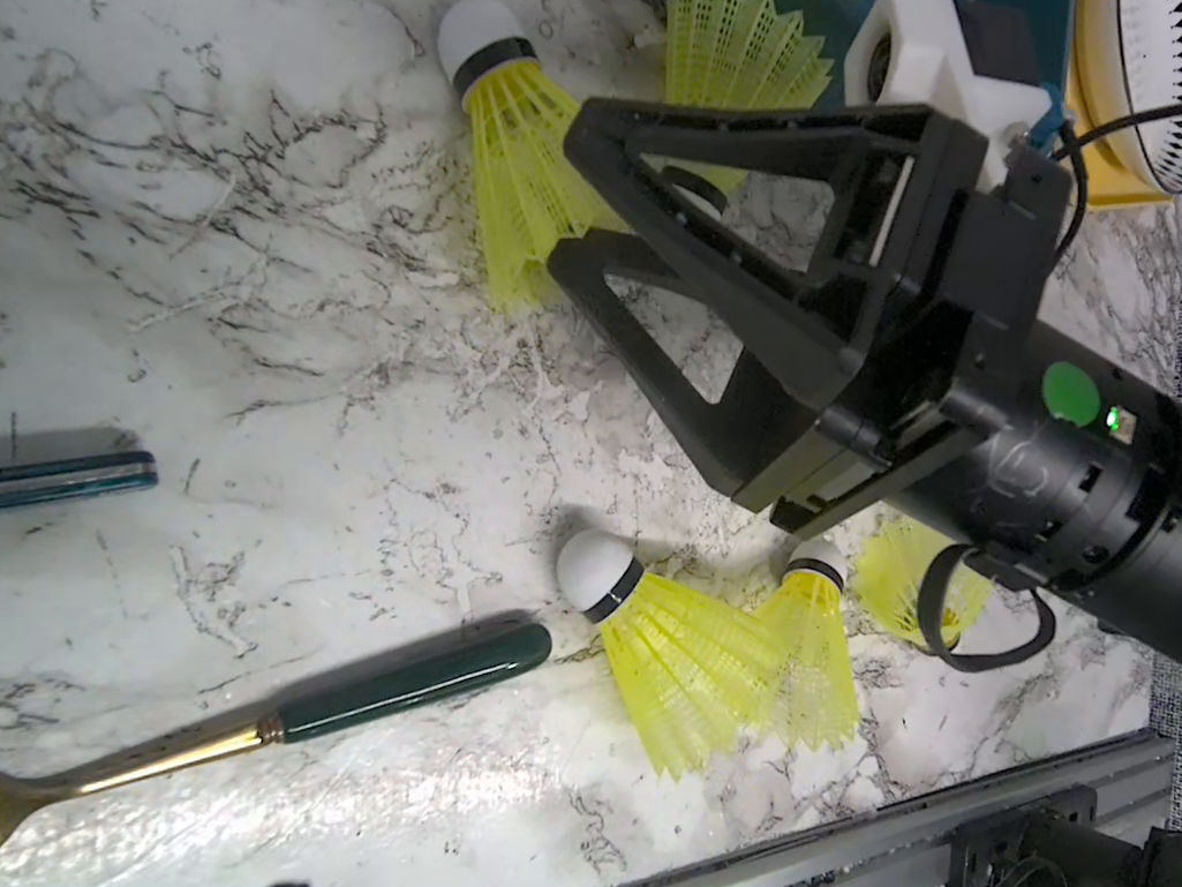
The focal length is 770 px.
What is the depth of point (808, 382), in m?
0.144
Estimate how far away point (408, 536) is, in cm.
23.2
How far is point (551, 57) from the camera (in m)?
0.257
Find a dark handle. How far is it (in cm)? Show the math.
Position in the image: (489, 659)
Edge pixels: (280, 728), (550, 638)
Size in pixels = √((550 - 280)² + (728 - 638)²) = 285 px
Actual size ≈ 8.1 cm
Depth = focal length × actual size / size in pixels = 770 × 8.1 / 285 = 21.9 cm
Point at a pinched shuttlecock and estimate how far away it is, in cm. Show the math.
Position in the image: (535, 202)
Edge pixels: (498, 4), (551, 250)
Size in pixels = √((551 - 498)² + (250 - 4)²) = 252 px
Actual size ≈ 7.0 cm
Depth = focal length × actual size / size in pixels = 770 × 7.0 / 252 = 21.4 cm
